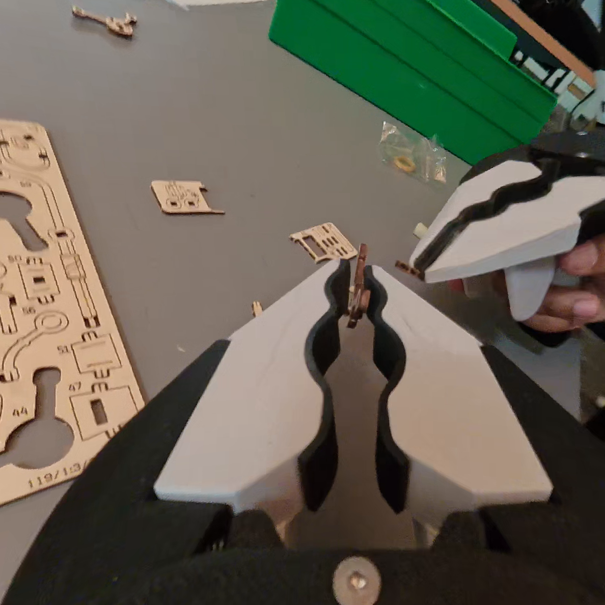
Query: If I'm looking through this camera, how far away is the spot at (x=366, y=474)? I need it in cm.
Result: 17.4 cm
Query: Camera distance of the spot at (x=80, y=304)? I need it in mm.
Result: 170 mm
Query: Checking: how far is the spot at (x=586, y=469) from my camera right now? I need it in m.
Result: 0.061 m
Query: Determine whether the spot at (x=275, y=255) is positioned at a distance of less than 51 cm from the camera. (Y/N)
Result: Y
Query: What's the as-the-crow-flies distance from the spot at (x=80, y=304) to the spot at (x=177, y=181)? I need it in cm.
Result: 9.5 cm
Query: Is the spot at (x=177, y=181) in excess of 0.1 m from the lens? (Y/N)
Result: Y
